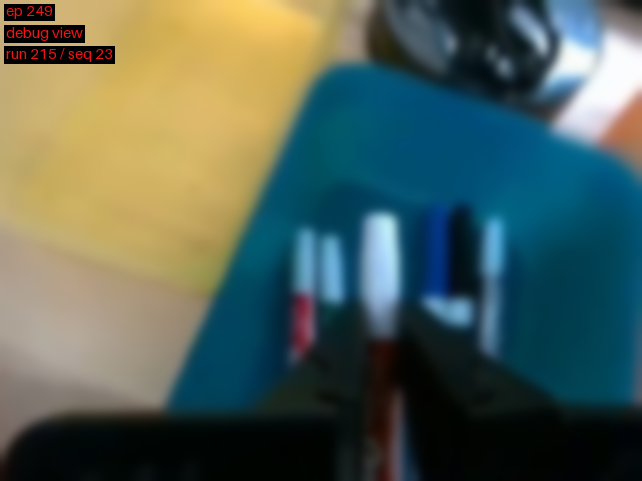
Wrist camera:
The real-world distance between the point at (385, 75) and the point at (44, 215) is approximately 0.155 meters.
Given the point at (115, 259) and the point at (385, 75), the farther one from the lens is the point at (115, 259).
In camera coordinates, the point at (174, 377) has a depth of 0.176 meters.
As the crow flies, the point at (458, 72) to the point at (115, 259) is 0.178 meters.
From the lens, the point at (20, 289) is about 0.182 meters away.
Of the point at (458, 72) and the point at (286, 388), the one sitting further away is the point at (458, 72).
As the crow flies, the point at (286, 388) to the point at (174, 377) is 0.128 meters.
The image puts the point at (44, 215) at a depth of 0.190 meters.
